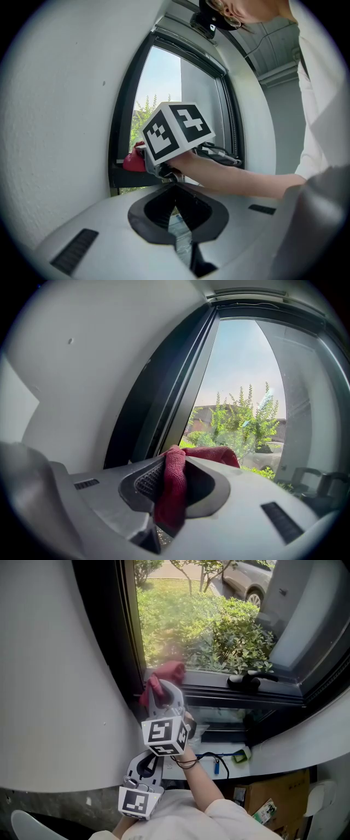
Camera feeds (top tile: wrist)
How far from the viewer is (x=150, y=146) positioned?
0.380 ft

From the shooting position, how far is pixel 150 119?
0.353 feet

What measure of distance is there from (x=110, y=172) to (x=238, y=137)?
749 mm

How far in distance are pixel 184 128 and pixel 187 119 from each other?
1.5cm

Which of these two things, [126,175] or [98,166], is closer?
[98,166]

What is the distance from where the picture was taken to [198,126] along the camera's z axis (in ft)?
0.334

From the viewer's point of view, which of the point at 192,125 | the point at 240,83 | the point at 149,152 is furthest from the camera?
the point at 240,83

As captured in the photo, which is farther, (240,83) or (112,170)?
(240,83)

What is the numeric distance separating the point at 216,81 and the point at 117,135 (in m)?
0.930

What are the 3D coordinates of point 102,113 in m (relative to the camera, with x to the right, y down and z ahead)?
(-0.126, -0.049, 0.116)

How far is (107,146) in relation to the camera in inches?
6.05

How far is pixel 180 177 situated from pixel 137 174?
0.465ft

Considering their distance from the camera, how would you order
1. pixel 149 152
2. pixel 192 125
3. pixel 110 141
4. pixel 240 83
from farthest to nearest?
pixel 240 83 > pixel 110 141 > pixel 149 152 > pixel 192 125

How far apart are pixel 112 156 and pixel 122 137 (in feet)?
0.187

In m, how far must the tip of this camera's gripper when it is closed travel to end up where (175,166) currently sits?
0.031

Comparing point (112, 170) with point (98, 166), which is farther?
point (112, 170)

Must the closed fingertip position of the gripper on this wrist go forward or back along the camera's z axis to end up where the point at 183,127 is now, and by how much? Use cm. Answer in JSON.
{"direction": "back", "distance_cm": 2.0}

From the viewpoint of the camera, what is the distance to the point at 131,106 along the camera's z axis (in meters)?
0.222

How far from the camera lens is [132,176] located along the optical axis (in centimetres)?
21.2

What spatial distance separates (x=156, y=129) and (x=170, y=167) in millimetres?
82

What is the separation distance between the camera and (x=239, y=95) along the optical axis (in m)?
0.537

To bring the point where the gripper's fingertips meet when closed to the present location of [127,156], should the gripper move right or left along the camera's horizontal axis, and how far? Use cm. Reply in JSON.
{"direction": "left", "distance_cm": 12.3}

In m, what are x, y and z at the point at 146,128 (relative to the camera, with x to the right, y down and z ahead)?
(-0.039, -0.017, 0.115)

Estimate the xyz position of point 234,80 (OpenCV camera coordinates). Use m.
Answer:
(0.563, -0.561, 0.554)

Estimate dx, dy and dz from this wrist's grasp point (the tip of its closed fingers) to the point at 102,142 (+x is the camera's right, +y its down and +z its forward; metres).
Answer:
(-0.140, -0.050, 0.015)

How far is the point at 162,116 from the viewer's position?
9.3 centimetres

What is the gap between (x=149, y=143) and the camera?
0.115 m
